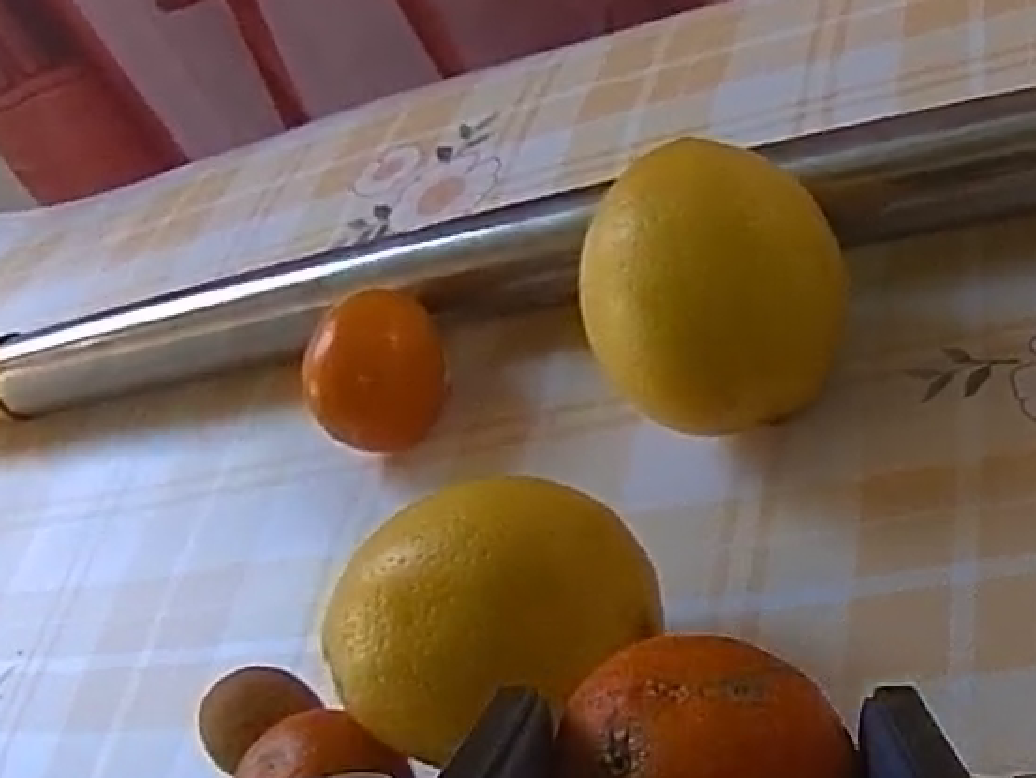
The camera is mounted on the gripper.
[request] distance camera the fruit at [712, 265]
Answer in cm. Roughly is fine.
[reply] 27 centimetres.
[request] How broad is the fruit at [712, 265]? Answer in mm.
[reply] 54 millimetres.
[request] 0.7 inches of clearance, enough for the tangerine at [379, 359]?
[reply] No.
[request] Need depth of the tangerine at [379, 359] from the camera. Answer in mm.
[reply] 332 millimetres.
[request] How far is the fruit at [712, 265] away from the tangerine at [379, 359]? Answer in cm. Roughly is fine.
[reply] 10 centimetres.
